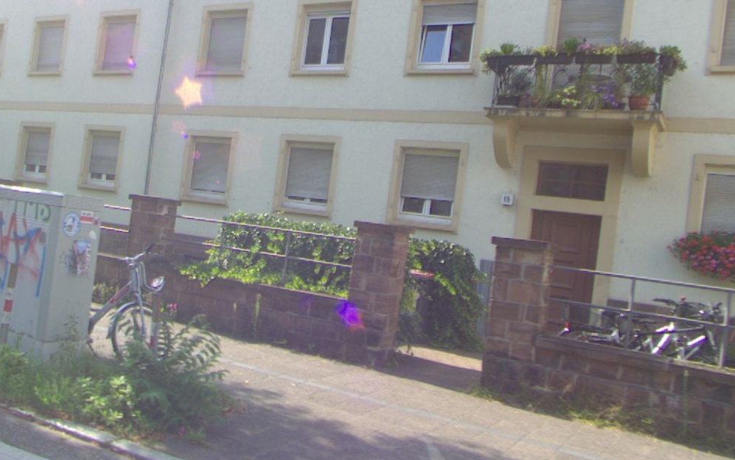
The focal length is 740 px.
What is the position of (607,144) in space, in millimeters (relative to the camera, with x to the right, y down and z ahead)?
(4086, -1448, 13766)

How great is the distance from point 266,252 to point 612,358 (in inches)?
178

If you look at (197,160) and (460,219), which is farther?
(197,160)

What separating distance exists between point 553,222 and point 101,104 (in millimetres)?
11854

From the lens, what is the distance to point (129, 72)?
1850cm

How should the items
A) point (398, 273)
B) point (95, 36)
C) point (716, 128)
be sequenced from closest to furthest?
point (398, 273)
point (716, 128)
point (95, 36)

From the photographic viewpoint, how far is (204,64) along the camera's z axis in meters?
17.7

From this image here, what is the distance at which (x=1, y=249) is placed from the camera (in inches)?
242

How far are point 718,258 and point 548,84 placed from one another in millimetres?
3990

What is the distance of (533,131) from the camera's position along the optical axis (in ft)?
46.7

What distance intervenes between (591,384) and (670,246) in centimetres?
627

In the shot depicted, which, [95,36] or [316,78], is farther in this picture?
[95,36]

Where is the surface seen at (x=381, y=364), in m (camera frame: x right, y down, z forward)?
(0.14, 1.50, 8.76)

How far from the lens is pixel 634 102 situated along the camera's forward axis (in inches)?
510

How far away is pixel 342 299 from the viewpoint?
29.6 feet

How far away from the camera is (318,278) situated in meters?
9.79

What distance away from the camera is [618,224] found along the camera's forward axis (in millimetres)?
13600

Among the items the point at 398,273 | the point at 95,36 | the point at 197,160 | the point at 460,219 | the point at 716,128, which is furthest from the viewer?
the point at 95,36

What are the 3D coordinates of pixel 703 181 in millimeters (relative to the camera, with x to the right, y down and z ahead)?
(5375, -781, 13167)

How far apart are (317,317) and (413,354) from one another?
1.36 metres

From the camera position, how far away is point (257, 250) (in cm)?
941

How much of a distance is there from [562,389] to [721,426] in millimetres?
1339
